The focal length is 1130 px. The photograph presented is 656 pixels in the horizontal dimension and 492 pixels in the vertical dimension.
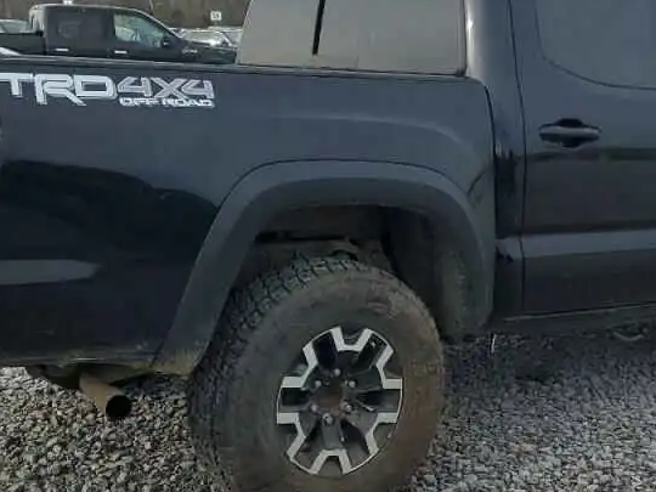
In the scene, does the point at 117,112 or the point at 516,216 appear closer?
the point at 117,112

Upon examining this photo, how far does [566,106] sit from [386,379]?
3.96 ft

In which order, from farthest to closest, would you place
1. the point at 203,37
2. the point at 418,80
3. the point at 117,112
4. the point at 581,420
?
1. the point at 203,37
2. the point at 581,420
3. the point at 418,80
4. the point at 117,112

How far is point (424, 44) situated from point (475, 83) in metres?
0.38

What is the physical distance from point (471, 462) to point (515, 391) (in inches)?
34.2

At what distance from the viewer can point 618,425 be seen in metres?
4.53

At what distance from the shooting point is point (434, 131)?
3640mm

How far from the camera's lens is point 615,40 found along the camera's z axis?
4248mm

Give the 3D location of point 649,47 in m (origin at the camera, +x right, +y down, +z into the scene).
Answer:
(1.25, -0.77, 4.35)

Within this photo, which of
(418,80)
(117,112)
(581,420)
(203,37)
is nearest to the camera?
(117,112)

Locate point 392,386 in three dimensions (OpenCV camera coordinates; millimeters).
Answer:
(209, 451, 3604)

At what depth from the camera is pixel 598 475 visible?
4.03 meters

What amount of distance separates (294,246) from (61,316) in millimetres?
869

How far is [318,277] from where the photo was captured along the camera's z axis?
11.4ft

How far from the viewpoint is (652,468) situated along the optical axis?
409 centimetres

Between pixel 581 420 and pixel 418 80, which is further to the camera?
pixel 581 420

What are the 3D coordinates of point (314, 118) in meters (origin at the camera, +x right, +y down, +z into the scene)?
(-0.04, -0.39, 3.42)

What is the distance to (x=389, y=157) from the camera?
3535 millimetres

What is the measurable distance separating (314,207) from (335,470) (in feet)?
2.72

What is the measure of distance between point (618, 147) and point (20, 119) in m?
2.17

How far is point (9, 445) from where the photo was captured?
425 centimetres

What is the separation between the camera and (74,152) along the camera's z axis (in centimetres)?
304

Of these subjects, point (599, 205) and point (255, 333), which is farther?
point (599, 205)
